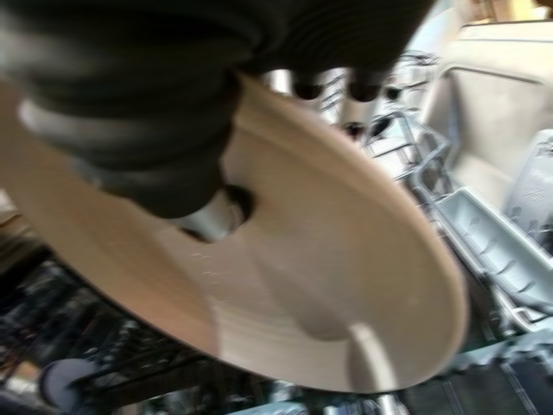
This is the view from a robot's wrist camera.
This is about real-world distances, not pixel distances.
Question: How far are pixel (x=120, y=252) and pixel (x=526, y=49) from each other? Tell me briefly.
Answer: approx 0.410 m

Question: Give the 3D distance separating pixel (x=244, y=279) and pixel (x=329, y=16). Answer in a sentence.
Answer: The distance is about 0.164 m.

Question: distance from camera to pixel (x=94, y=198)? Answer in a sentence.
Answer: The depth is 0.157 m.

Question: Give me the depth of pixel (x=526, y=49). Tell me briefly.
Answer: 0.286 m, roughly.

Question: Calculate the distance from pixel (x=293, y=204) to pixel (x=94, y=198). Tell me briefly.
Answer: roughly 0.117 m

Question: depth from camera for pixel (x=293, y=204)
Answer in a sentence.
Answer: Its depth is about 0.132 m.

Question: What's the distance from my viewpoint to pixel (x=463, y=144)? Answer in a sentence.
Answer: I'd estimate 0.404 m.

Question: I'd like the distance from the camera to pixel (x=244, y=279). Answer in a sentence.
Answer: The depth is 0.197 m.

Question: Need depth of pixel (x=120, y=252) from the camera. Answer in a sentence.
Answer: The depth is 0.182 m.

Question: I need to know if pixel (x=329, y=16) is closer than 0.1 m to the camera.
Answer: yes

